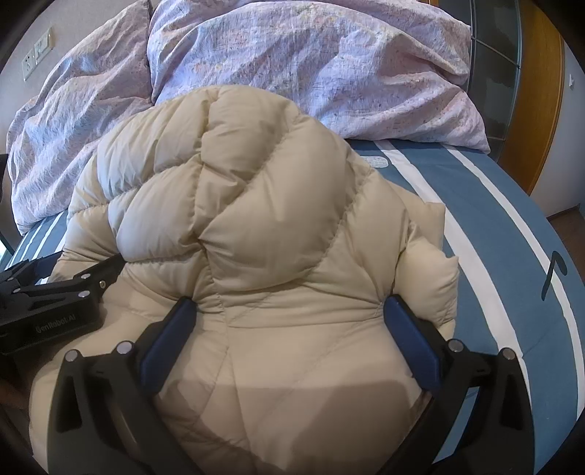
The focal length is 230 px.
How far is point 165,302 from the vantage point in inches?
4.28

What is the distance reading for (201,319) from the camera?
10.7 cm

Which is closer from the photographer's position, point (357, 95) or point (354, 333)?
point (354, 333)

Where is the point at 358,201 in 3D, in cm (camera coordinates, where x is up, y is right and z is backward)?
(1.8, 3.2, -10.4)

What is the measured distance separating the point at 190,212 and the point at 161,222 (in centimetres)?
1.7

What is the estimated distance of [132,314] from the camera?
0.103 meters

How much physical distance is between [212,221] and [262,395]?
78mm

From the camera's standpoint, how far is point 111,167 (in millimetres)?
104

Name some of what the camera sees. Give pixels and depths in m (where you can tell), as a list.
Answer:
- jacket (255, 205): 0.091 m
- wall socket (37, 55)

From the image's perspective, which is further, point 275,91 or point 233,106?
point 275,91

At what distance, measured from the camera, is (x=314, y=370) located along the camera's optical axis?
86 mm

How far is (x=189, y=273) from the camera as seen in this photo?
9.9cm

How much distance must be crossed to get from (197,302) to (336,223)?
0.081m

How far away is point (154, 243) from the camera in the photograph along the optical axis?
0.096 metres

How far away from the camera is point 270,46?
0.669 feet

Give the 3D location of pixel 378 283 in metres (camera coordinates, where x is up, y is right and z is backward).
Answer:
(-0.021, 0.042, -0.103)

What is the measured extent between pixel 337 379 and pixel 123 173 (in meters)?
0.156
